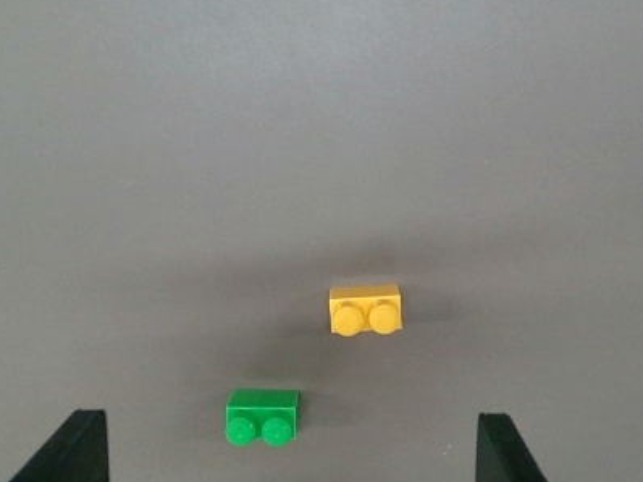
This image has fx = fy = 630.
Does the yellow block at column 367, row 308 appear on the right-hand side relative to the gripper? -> Yes.
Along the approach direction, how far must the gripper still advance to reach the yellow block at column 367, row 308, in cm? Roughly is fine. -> ~39 cm.
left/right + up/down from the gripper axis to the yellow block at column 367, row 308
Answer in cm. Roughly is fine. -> Right: 4 cm and down: 8 cm.
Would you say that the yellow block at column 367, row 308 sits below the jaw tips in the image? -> No.
